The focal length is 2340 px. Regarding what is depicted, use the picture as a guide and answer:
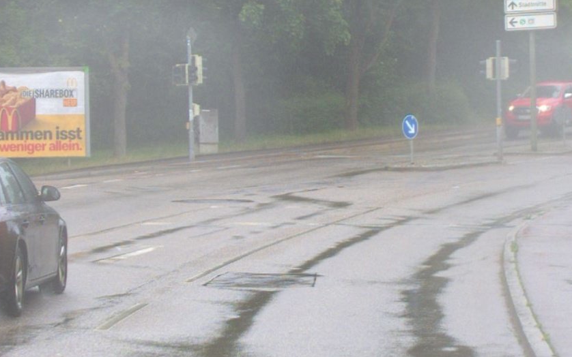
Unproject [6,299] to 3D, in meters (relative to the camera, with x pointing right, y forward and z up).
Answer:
(-2.32, 19.33, -1.00)

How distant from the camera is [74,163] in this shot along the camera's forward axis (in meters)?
68.7

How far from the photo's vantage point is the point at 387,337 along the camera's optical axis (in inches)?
727

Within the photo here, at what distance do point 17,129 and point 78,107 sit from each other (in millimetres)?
1904

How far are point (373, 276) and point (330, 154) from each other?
1766 inches

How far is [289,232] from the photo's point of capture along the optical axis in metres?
34.9

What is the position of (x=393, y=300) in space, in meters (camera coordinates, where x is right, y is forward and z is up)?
(1.03, 22.49, -1.16)

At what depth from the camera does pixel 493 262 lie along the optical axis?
2816cm

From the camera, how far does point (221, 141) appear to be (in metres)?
72.6

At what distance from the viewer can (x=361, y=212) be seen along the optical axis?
4125 centimetres

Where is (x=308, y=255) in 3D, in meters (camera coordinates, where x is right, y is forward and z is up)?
(0.29, 29.74, -0.97)

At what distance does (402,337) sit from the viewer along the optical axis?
61.5 ft

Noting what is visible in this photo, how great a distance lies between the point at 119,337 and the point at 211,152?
167 feet

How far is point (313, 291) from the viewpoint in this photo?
23.5 meters

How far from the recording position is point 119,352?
17.2 metres
